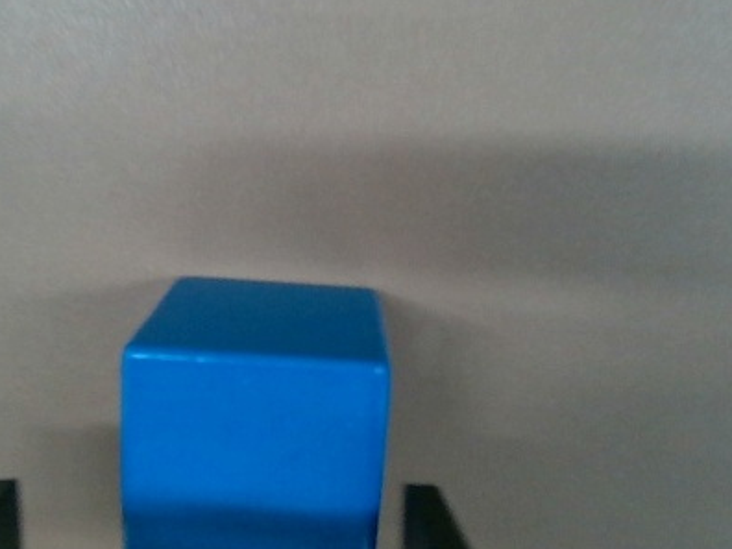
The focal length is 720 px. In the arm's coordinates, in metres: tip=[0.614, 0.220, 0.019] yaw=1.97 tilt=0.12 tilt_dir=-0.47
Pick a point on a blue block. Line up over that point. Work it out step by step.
Blue block: at (254, 381)
Going straight down, the gripper lands at: (218, 507)
Gap right in the image ≈ 0.012 m
Gap up in the image ≈ 0.042 m
Image right, in the arm's axes = (cos(yaw), sin(yaw)) = (cos(1.97), sin(1.97)) = (-0.389, 0.921)
Image up, in the arm's axes = (-sin(yaw), cos(yaw)) = (-0.921, -0.389)
Move = gap right × image right + gap up × image up = 0.012 × (-0.389, 0.921) + 0.042 × (-0.921, -0.389) = (-0.043, -0.005) m
Goal = tip + move = (0.614, 0.220) + (-0.043, -0.005) = (0.571, 0.215) m
Distance to move = √((-0.043)² + (-0.005)²) = 0.043 m
Already lined up (within 0.02 m)? 0.043 ≥ 0.02, so no
